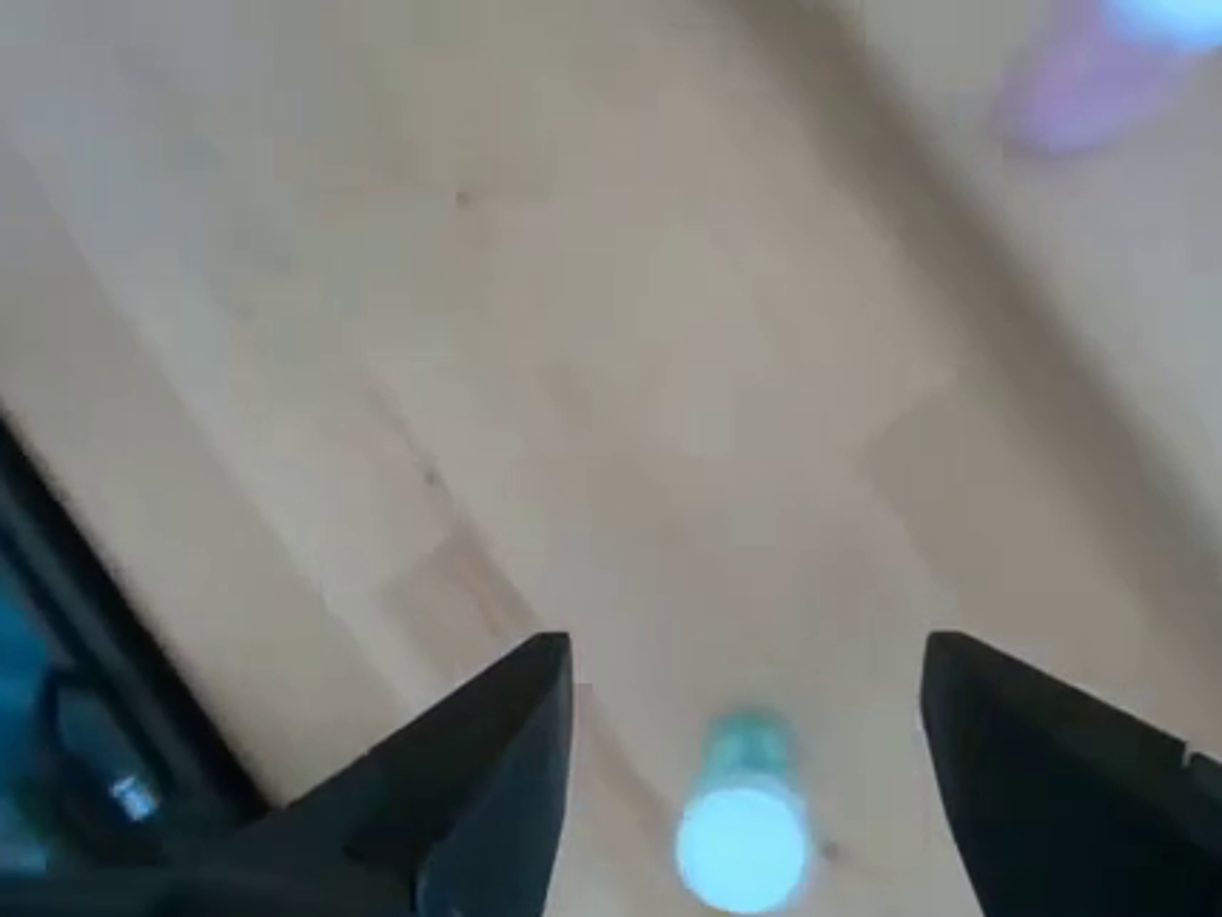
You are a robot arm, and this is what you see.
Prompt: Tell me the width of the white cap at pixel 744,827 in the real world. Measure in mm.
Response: 27 millimeters.

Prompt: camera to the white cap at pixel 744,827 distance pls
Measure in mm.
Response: 188 millimeters.

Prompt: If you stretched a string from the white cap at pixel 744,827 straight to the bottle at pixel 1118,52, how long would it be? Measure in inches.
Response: 6.4 inches.

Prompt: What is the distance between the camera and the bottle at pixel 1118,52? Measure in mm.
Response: 171 millimeters.

